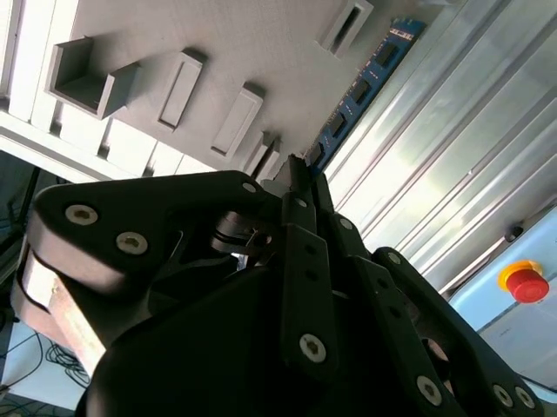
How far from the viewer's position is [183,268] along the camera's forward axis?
0.328 ft

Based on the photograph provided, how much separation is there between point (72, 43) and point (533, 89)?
1.054 ft

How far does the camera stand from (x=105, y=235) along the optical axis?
0.07 meters

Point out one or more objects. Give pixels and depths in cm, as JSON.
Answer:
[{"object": "red button", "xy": [526, 281], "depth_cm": 28.6}]

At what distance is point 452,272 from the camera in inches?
13.66

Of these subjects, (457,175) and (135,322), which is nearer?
(135,322)

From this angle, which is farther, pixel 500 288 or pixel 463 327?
pixel 500 288

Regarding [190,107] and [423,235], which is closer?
[190,107]

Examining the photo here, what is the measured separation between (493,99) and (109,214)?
28.1 cm

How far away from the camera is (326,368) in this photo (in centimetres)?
6.4

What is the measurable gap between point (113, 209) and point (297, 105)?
0.20 m

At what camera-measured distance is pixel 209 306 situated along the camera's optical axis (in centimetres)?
7.3

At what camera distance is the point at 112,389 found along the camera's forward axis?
5.2 cm

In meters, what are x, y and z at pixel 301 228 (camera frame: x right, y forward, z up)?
(0.007, 0.105, -0.007)

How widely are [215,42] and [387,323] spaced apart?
0.22 metres

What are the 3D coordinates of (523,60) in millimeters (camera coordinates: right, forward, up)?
(175, 242, 103)

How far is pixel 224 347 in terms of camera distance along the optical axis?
0.07 m

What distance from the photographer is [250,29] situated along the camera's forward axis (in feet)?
0.75
